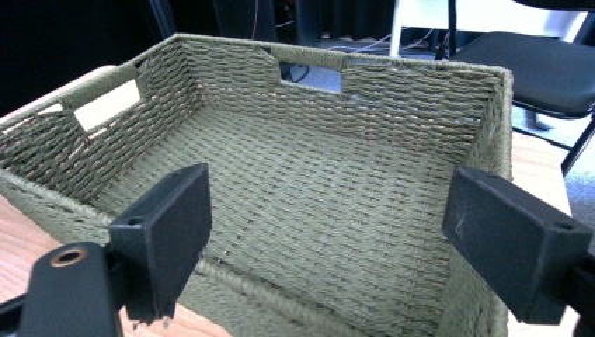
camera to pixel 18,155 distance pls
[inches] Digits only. 10.8
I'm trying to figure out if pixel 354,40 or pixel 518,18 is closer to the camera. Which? pixel 518,18
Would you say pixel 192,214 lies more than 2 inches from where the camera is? Yes.
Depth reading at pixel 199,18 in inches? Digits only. 62.3
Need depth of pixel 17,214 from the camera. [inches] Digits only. 13.7
